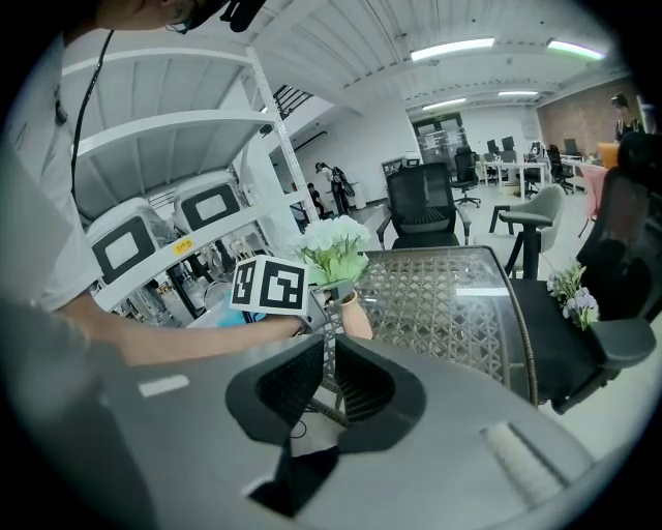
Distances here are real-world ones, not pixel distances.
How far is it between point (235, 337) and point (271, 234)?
1.075 m

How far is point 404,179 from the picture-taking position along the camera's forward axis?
1.047 meters

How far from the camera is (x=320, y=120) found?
9.583 ft

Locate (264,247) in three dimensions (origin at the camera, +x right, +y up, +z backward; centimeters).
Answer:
(-52.4, 9.2, -116.2)

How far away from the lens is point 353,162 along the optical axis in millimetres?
3764

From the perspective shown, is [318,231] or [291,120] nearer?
[318,231]

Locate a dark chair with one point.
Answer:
(609,343)

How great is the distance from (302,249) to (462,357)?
360 millimetres

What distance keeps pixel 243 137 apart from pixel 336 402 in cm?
110.5

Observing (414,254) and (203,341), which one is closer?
(203,341)

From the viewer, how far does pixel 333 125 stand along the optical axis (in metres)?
3.437

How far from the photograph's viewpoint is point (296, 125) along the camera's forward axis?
2888 mm

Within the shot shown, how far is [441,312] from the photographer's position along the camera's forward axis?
32.8 cm

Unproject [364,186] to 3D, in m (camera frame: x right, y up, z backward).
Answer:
(0.899, 1.978, -3.972)

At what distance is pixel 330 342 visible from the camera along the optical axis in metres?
0.372

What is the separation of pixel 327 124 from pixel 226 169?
399.9 cm

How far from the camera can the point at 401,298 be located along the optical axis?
0.422 metres
